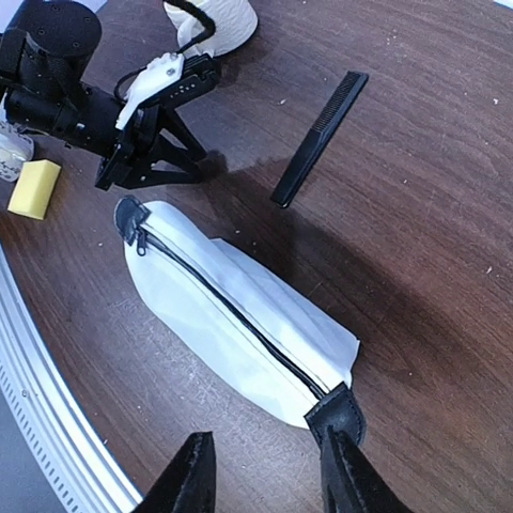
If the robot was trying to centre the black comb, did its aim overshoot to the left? yes
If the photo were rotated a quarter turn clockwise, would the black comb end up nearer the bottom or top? bottom
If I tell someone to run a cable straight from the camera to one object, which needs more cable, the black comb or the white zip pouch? the black comb
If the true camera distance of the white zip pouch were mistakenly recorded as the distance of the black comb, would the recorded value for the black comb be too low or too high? too low
